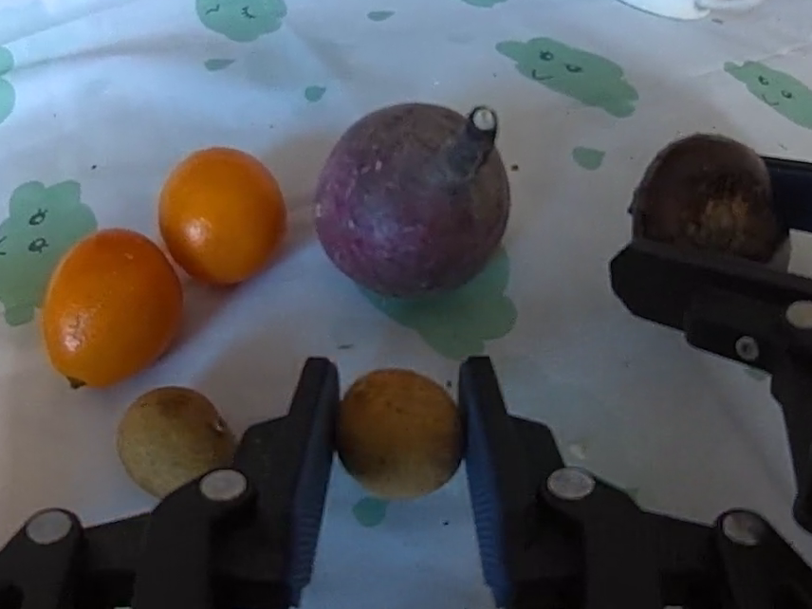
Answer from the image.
1. As the camera sees it, on which side, right or left, is the purple fruit seen at <411, 202> free to be touched without a sideways swipe also catching the orange seen at <221, 198>?
(A) left (B) right
B
2. If you ran a tape measure from the lens to each object, which of the small round brown fruit seen at <395, 425> or the orange seen at <221, 198> would give the larger reading?
(A) the small round brown fruit (B) the orange
B
3. If the gripper ignored the item closer to the image's top edge, which of the orange seen at <221, 198> or the small round brown fruit seen at <395, 425> would it pick?
(A) the small round brown fruit (B) the orange
A
4. In a depth map coloured red for near and blue for far, would the orange seen at <221, 198> be redder than the small round brown fruit seen at <395, 425>?
(A) no (B) yes
A
5. Assuming the lens faces south, is the orange seen at <221, 198> east or west of the small round brown fruit seen at <395, 425>?
(A) west (B) east
B
6. If a scanner read this picture from top to bottom, which of the small round brown fruit seen at <395, 425> or the purple fruit seen at <411, 202> would get scanned last?
(A) the small round brown fruit (B) the purple fruit
A
